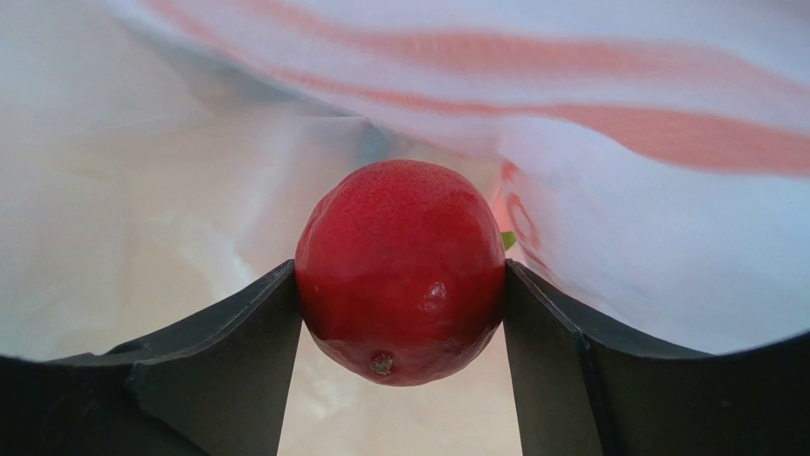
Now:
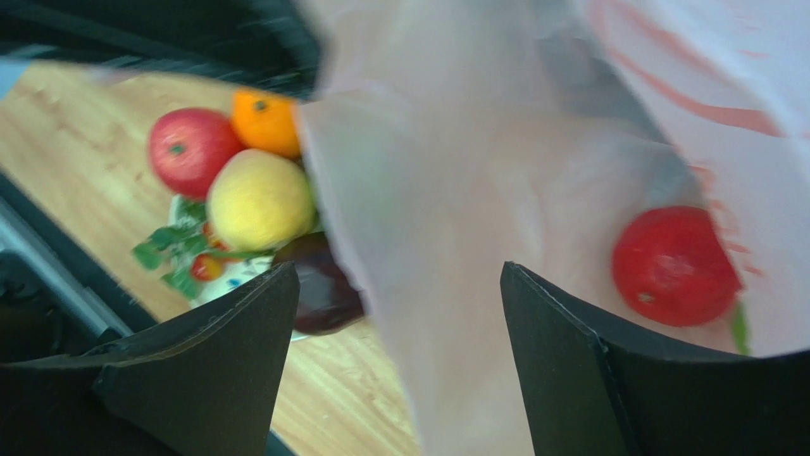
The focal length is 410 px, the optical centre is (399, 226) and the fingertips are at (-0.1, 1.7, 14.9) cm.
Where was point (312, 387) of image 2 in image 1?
out of view
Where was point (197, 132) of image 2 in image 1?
out of view
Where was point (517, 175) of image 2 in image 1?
[176, 213]
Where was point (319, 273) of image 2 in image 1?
out of view
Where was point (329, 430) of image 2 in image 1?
out of view
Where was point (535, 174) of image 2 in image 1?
[206, 206]
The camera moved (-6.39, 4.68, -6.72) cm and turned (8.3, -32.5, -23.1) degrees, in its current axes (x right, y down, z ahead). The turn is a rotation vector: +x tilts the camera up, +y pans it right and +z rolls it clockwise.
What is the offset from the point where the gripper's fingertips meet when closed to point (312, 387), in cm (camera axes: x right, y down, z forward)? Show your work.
In image 1: out of view, so can't triangulate
Estimated depth ≈ 33.2 cm
Right of the camera = (x − centre x) × depth / focal length = (312 − 399) × 33.2 / 410 = -7.0 cm
Down from the camera = (y − centre y) × depth / focal length = (387 − 226) × 33.2 / 410 = 13.0 cm
Offset = (right, down, depth) − fingertips = (-7.0, 13.0, 33.2) − (-0.1, 1.7, 14.9) = (-6.9, 11.3, 18.3) cm
Between the fingers? no
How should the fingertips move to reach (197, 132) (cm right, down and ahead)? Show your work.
In image 1: out of view, so can't triangulate
Estimated depth ≈ 30.9 cm
Right of the camera ≈ -15.4 cm
Down from the camera ≈ -7.1 cm
Offset = (right, down, depth) − fingertips = (-15.4, -7.1, 30.9) − (-0.1, 1.7, 14.9) = (-15.3, -8.8, 16.0) cm
Between the fingers? no
